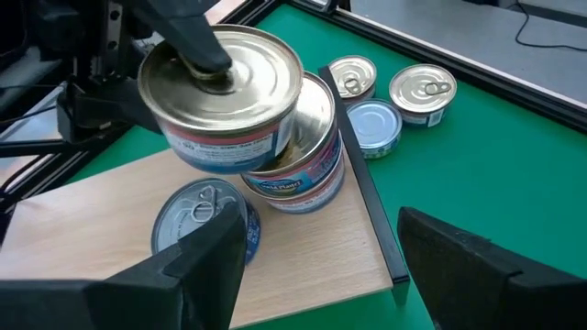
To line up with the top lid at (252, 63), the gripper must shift left.
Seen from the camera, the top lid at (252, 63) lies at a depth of 16cm.
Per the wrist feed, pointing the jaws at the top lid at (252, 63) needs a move up.
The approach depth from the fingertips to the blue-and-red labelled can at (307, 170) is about 8cm.
